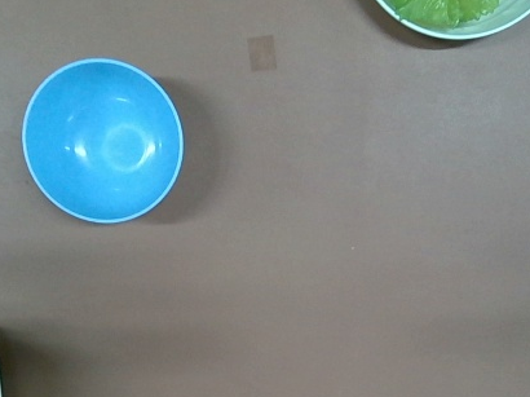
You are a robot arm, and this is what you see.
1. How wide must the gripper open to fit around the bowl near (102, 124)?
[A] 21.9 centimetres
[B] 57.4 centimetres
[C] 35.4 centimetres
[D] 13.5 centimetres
[D] 13.5 centimetres
